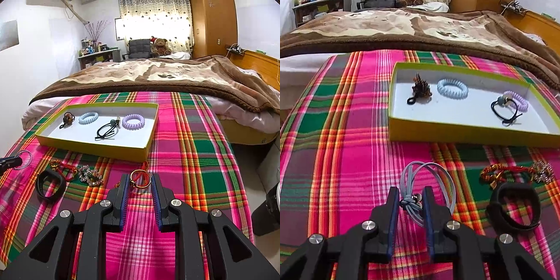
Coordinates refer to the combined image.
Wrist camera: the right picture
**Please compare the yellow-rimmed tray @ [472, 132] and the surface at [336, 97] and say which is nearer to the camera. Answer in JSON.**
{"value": "yellow-rimmed tray @ [472, 132]"}

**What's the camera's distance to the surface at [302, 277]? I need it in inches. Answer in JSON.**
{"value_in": 1.4}

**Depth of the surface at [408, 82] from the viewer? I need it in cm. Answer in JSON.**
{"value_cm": 28.1}

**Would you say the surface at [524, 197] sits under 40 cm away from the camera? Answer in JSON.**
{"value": true}

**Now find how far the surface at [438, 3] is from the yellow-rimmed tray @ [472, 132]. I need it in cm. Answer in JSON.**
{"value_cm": 256.8}

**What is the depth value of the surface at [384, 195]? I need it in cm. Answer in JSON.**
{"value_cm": 14.9}

